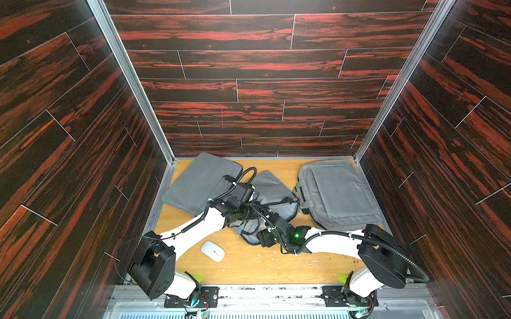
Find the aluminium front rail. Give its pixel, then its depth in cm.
(302, 297), 76.1 cm
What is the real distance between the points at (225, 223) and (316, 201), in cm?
54.2
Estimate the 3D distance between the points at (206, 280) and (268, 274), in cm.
25.6
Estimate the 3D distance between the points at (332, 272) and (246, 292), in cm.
36.4
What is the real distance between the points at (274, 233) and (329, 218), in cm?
35.0
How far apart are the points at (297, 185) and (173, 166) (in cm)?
75.7
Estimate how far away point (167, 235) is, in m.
0.465
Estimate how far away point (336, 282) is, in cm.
79.0
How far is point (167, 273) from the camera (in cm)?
43.2
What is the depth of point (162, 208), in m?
1.001
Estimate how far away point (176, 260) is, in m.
0.451
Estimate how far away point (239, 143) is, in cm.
115.3
